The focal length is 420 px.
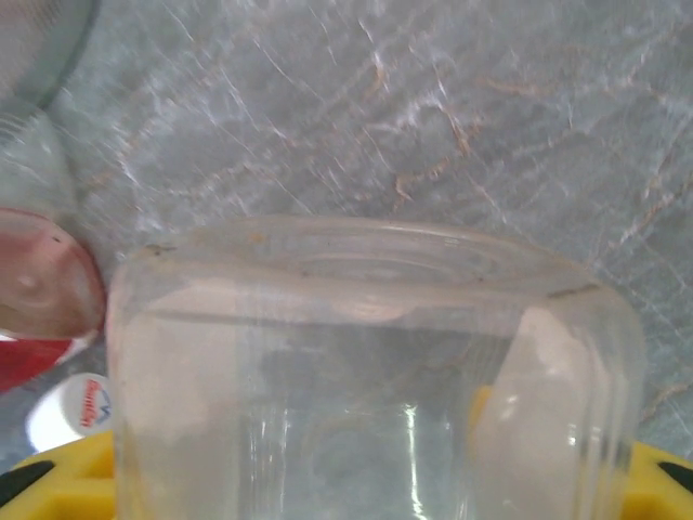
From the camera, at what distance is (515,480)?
2.35 inches

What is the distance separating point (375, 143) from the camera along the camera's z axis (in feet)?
0.588

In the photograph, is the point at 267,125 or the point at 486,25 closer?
the point at 486,25

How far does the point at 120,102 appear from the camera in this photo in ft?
0.729

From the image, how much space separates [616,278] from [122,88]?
248 millimetres

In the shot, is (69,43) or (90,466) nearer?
(90,466)

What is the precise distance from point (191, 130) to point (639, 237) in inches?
7.79

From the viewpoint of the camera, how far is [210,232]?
19.6cm

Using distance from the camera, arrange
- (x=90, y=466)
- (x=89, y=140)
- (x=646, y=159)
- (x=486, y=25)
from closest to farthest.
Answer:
(x=90, y=466), (x=646, y=159), (x=486, y=25), (x=89, y=140)

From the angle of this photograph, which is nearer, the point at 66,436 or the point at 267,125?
the point at 66,436

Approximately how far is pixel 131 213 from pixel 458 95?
16.5 centimetres

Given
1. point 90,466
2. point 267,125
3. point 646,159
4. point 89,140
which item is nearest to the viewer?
point 90,466

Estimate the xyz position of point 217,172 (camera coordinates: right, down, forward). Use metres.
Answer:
(-0.063, -0.040, 0.200)

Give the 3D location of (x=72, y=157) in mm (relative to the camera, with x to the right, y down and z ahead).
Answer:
(-151, -54, 228)

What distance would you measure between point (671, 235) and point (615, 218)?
18 mm

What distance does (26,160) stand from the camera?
0.206 meters

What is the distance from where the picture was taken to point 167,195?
0.207m

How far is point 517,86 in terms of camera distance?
16.5 cm

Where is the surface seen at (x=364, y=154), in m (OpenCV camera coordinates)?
(0.006, -0.043, 0.180)

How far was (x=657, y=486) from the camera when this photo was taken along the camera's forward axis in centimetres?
5.8

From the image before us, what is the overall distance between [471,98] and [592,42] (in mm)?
48

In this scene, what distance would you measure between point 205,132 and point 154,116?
0.110ft

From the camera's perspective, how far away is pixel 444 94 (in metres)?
0.173
